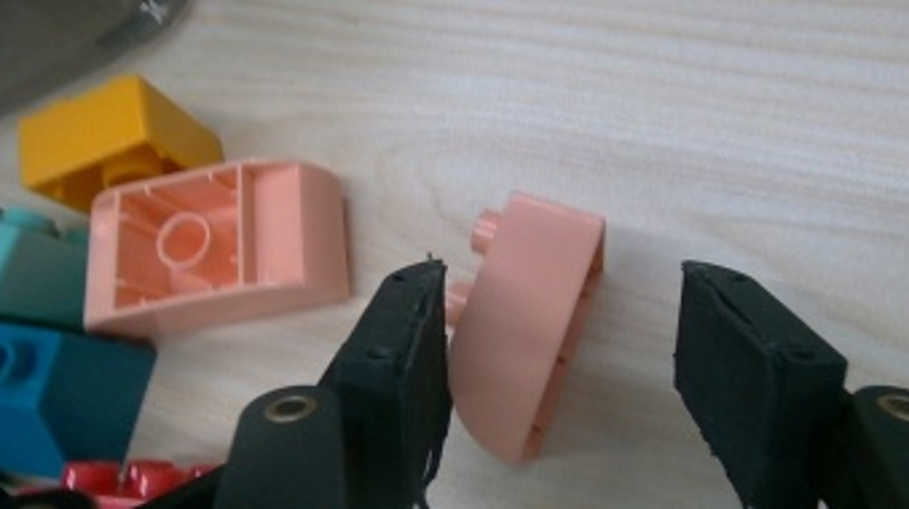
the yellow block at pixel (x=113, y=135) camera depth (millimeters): 132
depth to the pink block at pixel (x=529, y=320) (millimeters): 98
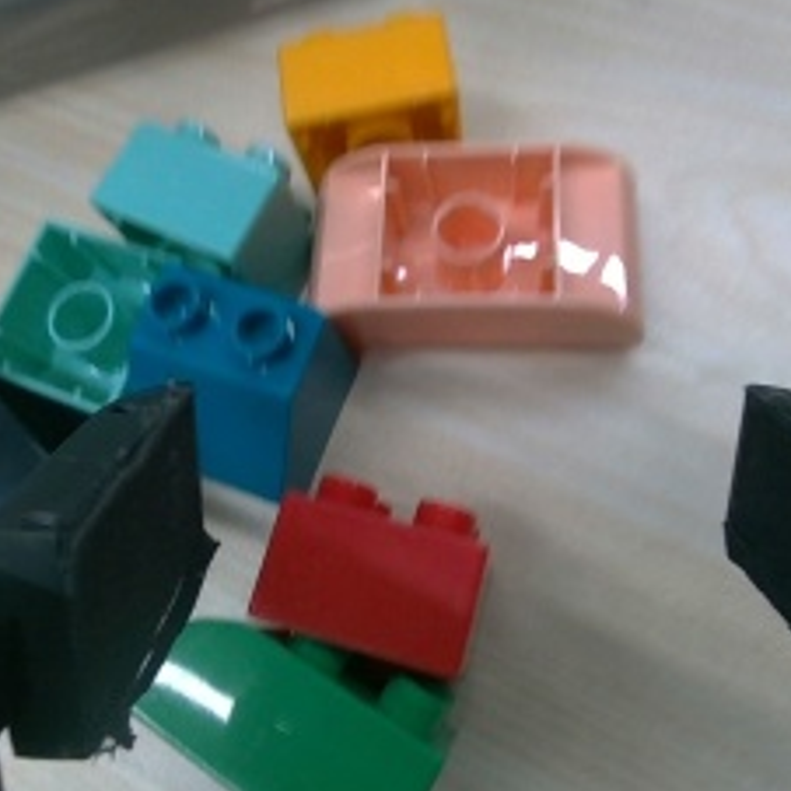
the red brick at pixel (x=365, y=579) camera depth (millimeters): 109
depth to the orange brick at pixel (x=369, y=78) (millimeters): 137
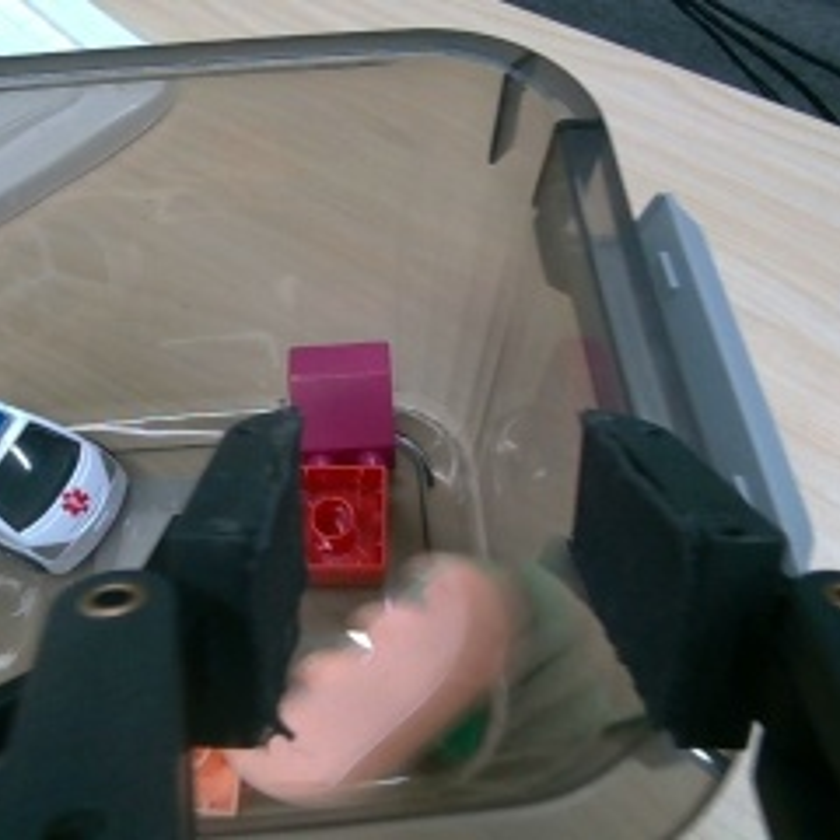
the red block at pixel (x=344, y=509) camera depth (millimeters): 225
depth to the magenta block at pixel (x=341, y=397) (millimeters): 234
